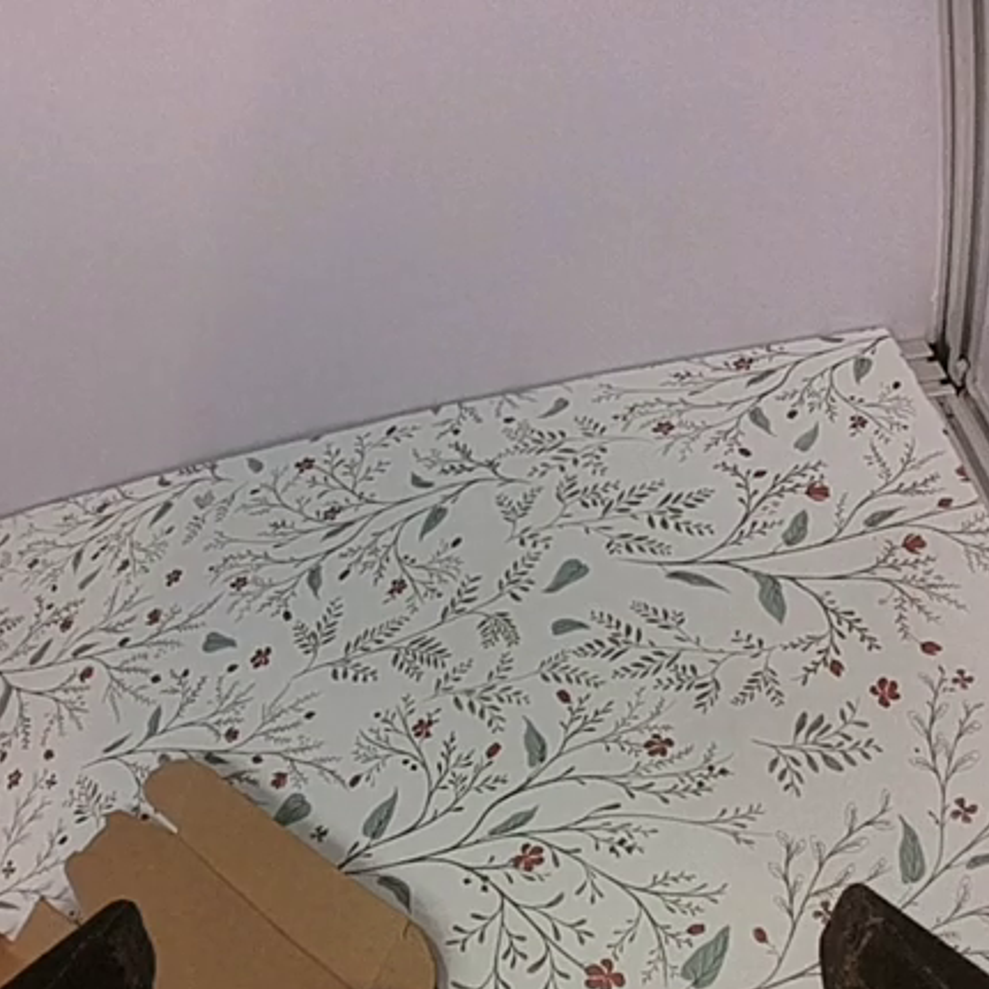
gripper too close to the cardboard located at column 272, row 941. which way should it move sideways, left or right?
Answer:
right
Answer right or left: where is the cardboard located at column 272, row 941 relative to the floral cloth located at column 629, row 663 in the photo?
Answer:
left
Assess: does a 680 mm forward motion of the gripper take the fingertips past the floral cloth located at column 629, row 663? (yes/no)
Answer:
yes
Toward the cardboard located at column 272, row 941, does the floral cloth located at column 629, row 663 need to move up or down in the image?
Answer:
down
